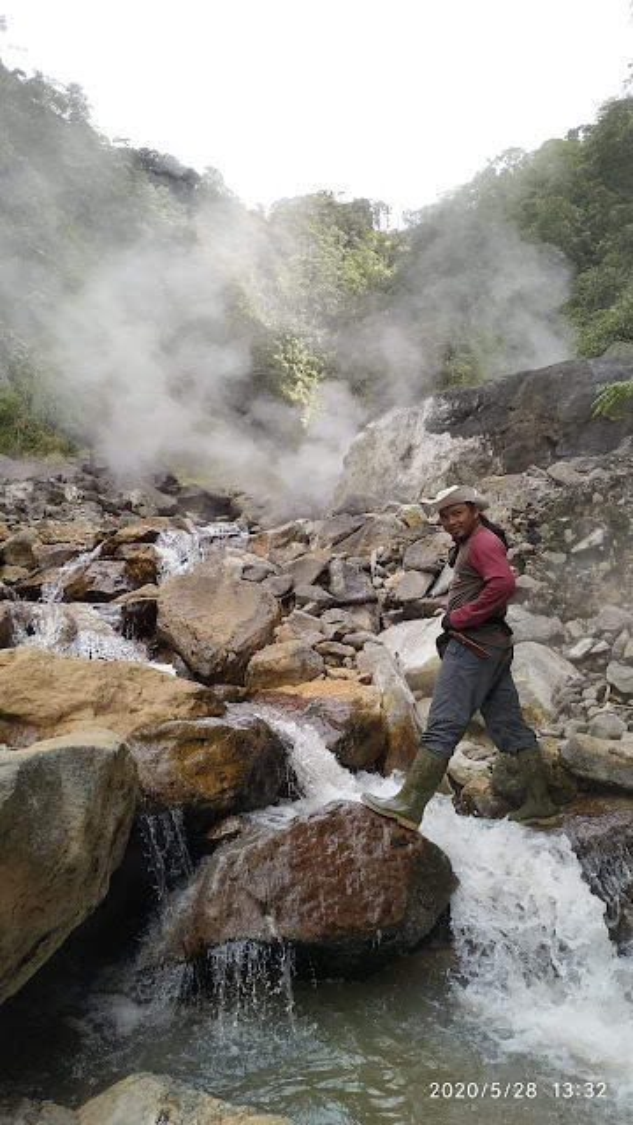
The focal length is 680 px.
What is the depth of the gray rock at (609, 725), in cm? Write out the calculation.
Edges: (588, 725), (626, 725)
Actual span ≈ 26.1 cm
Span in pixels = 626 - 588 = 38 px
Depth = focal length * actual span / span in pixels = 680 * 26.1 / 38 = 467.1 cm
